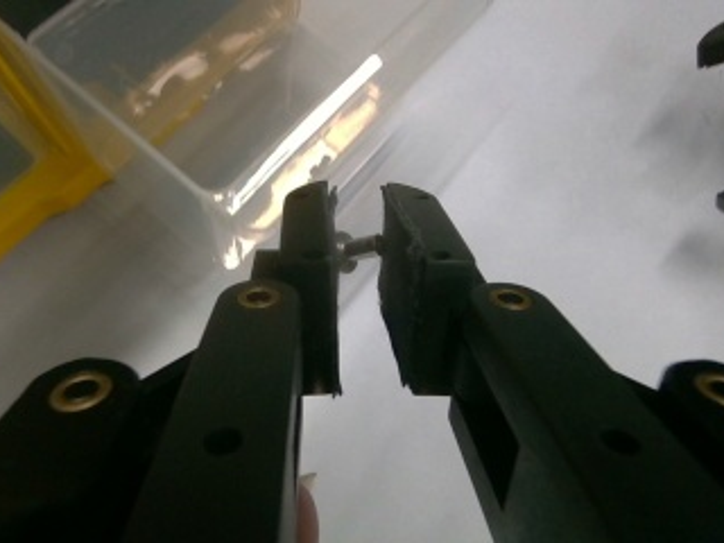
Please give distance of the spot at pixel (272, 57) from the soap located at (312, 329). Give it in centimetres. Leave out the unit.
not visible

Measure how far the spot at pixel (537, 261) and the spot at pixel (424, 114) are from each other. Give it in centimetres. Leave out the unit.
9.2

Point to the white worktop.
(573, 145)

